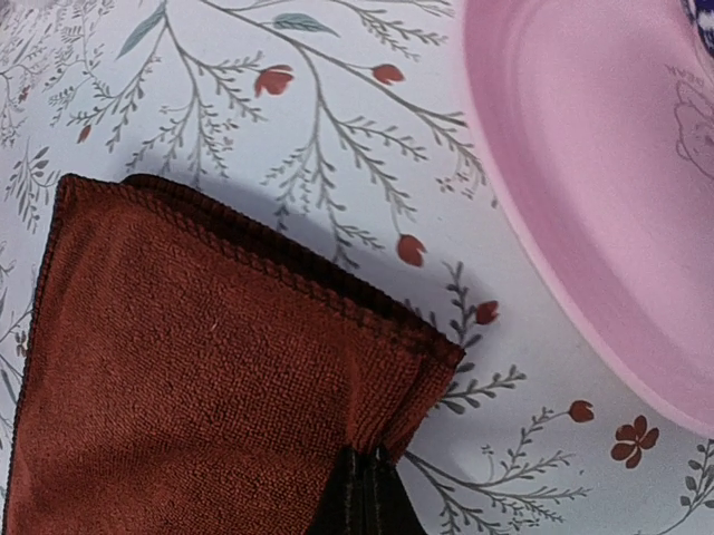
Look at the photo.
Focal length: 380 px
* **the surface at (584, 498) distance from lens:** 86 millimeters
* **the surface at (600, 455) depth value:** 88 millimeters
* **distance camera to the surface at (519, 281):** 100 millimeters
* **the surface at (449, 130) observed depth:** 111 millimeters
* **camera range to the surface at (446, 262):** 105 millimeters
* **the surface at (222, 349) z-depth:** 101 millimeters
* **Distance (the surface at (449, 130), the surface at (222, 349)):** 94 millimeters
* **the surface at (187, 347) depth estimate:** 103 millimeters
